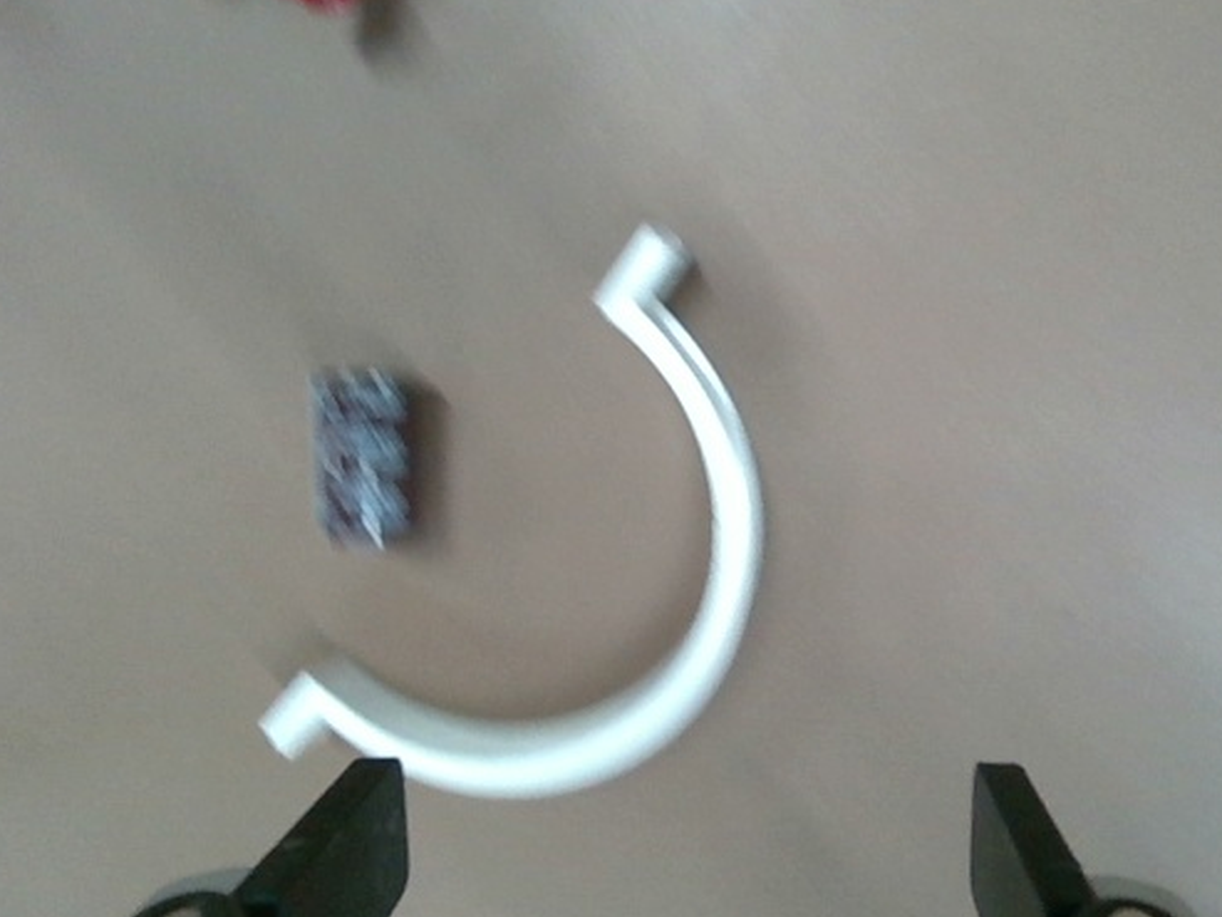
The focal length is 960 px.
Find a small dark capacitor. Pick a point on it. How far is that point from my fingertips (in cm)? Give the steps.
Where the fingertips would meet: pixel (688, 814), depth ≈ 16.4 cm
Small dark capacitor: pixel (363, 459), depth ≈ 27.3 cm
Forward = object depth − fingertip depth = 27.3 − 16.4 = 10.9 cm
Right of the fingertips ≈ -9.9 cm
Down from the fingertips ≈ -6.0 cm
Total distance = √(forward² + right² + down²) = √(10.9² + (-9.9)² + (-6.0)²) = 15.9 cm
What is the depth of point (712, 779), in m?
0.307
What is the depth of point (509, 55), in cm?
27.3
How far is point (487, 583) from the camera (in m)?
0.304
